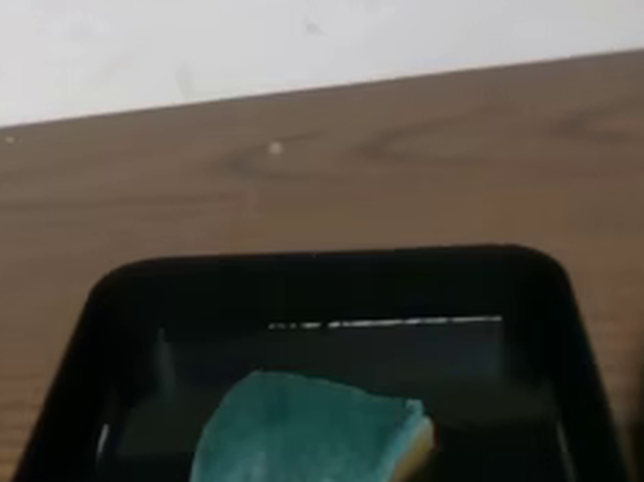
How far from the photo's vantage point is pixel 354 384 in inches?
13.86

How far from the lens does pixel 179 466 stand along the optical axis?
323mm

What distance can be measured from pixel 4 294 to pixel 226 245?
0.114 meters

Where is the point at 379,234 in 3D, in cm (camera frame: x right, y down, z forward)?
(2.7, -0.3, 44.9)

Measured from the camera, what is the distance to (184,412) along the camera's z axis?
1.138 feet

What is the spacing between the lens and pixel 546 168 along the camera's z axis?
0.493 metres

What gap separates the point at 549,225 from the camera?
44.6cm

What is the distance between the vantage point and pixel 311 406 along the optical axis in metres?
0.302

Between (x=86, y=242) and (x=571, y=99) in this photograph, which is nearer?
(x=86, y=242)

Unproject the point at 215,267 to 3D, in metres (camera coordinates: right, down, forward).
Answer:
(-0.045, 0.011, 0.364)

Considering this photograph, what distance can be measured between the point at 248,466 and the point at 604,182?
274mm

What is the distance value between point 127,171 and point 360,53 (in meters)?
0.176

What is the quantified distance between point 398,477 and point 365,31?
1.191 feet

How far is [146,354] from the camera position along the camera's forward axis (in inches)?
14.67

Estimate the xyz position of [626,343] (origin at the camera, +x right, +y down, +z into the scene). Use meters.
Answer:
(0.120, 0.041, 0.369)

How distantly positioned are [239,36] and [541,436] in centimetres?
35.0

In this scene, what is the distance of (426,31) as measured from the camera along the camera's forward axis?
23.24 inches

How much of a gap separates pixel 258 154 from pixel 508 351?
0.740 ft

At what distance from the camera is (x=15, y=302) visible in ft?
1.379
